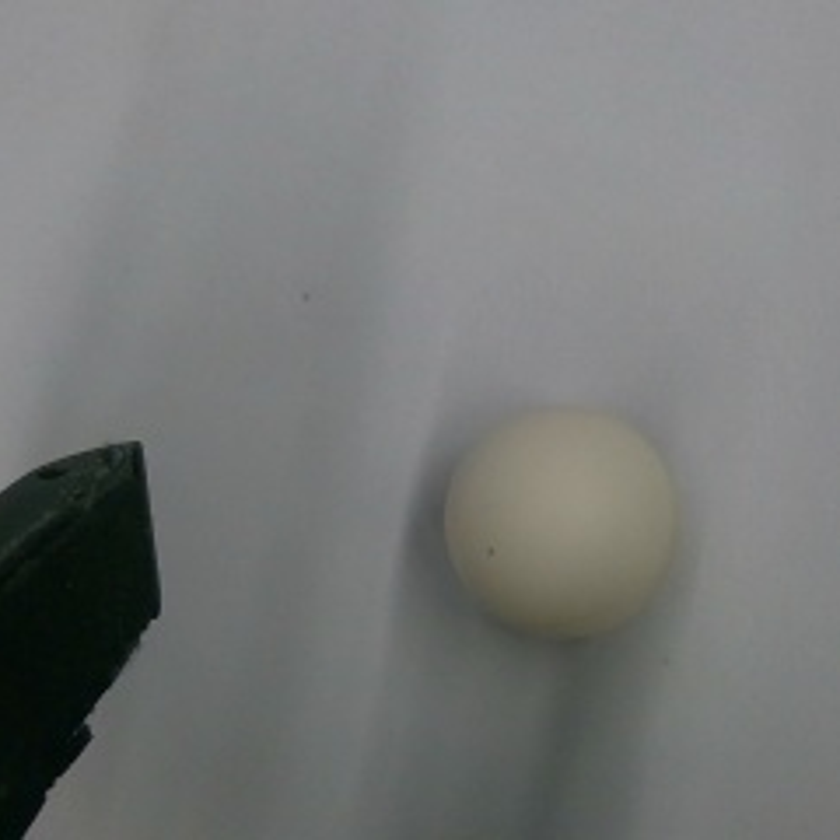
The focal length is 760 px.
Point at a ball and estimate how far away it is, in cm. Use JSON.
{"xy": [561, 523], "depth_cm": 11.9}
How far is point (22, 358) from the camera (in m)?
0.17
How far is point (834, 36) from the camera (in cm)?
16.4
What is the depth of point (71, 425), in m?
0.17
